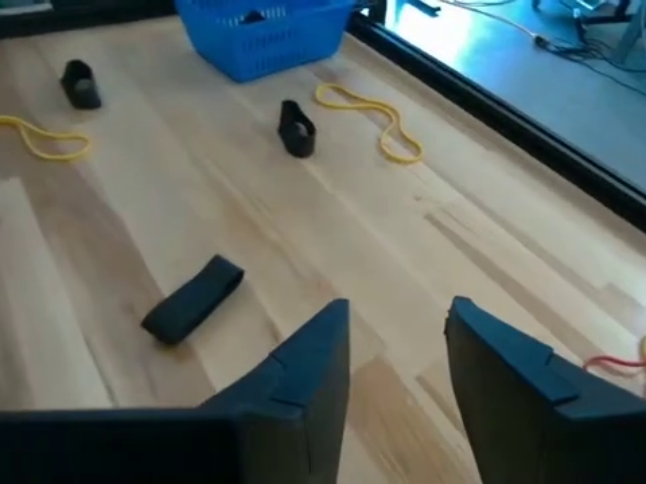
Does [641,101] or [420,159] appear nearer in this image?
[420,159]

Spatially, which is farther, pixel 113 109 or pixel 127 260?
pixel 113 109

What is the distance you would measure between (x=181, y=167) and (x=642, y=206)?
1.164ft

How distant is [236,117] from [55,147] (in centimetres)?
13.7

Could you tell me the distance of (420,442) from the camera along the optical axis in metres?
0.209

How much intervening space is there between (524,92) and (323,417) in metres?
2.478

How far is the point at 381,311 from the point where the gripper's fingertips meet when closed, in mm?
155

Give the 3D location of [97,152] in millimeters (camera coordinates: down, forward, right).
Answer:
(-68, 344, -169)

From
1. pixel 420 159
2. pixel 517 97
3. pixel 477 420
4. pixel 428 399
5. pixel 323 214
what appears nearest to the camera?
pixel 477 420

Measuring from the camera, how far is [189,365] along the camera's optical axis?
0.763 ft

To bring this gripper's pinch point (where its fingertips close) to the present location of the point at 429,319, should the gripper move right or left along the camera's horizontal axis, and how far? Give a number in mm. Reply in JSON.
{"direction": "right", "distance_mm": 44}

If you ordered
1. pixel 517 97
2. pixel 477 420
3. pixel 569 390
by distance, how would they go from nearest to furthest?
pixel 569 390, pixel 477 420, pixel 517 97

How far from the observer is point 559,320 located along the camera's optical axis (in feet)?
0.850

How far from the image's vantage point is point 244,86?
420mm

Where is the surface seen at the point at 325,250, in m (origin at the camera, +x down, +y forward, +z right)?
(0.006, 0.289, 0.002)

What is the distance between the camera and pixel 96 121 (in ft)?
1.214

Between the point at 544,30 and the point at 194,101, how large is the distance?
303.9cm

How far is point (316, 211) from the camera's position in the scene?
0.313m

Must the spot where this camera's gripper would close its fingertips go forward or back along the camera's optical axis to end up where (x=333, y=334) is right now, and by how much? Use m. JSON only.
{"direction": "back", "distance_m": 0.027}

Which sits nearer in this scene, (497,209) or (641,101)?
(497,209)

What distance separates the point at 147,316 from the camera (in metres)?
0.235

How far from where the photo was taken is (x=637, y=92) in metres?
2.239

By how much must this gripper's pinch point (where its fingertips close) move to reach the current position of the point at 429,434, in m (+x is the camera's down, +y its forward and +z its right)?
(0.077, 0.104, 0.033)

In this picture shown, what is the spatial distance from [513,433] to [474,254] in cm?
24.0

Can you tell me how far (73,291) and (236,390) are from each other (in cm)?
23.7

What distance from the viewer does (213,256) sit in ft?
0.925

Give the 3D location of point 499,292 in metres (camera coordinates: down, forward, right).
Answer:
(0.033, 0.272, 0.114)
